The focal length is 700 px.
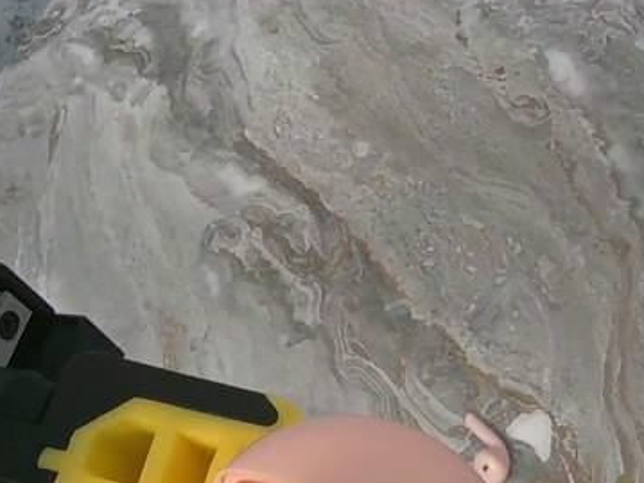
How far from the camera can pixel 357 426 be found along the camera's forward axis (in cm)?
10.0

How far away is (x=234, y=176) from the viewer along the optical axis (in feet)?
1.428

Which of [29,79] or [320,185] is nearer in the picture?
[320,185]

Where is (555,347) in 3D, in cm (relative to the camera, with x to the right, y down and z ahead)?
(10.4, 4.7, 30.9)

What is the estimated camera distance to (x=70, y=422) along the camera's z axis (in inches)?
4.58

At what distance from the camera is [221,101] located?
46.4 cm

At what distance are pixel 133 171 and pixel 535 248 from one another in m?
0.278

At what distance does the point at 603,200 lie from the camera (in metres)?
0.322

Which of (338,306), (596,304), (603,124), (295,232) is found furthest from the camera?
(295,232)

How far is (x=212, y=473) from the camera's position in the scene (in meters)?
0.113

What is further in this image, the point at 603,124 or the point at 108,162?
the point at 108,162

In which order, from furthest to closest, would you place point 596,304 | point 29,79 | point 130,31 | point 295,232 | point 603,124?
point 29,79
point 130,31
point 295,232
point 603,124
point 596,304

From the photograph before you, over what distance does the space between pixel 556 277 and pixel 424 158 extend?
9.8cm

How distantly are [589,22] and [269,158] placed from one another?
19.2 cm

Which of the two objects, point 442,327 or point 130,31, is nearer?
point 442,327

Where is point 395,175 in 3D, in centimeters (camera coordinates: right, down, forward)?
(4.0, -3.6, 38.1)

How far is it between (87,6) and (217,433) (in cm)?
54.0

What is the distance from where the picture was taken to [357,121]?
15.98 inches

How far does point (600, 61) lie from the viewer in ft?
1.141

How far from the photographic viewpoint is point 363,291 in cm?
36.5

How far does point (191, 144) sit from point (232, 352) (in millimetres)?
149

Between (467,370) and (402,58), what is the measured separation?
0.186 m

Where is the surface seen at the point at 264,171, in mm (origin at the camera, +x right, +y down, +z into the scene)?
(-34, -42, 425)
